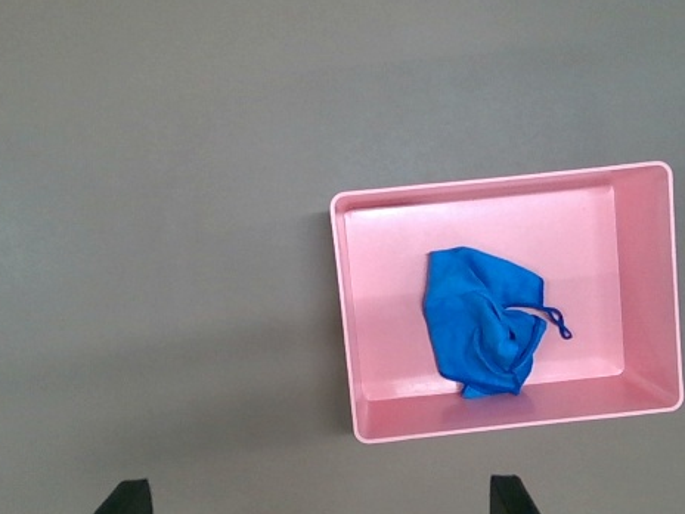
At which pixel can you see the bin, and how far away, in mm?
(502, 185), 554 mm

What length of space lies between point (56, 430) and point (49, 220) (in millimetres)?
237

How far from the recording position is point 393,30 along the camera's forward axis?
0.616 m

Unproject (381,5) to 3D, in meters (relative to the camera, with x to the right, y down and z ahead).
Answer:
(0.042, -0.267, 0.615)

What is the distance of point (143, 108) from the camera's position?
0.626m

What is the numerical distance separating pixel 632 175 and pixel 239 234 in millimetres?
416

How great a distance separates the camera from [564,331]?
62.1cm

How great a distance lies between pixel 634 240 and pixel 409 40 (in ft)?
1.043

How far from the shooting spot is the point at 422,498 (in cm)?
64.1

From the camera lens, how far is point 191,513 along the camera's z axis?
25.52 inches

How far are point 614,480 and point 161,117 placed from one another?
25.65 inches

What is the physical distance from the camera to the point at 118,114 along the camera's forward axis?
0.627 meters

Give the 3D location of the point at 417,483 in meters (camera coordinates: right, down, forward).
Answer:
(0.085, 0.260, 0.641)

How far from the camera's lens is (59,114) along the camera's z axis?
24.76 inches

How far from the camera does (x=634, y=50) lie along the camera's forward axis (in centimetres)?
61.1
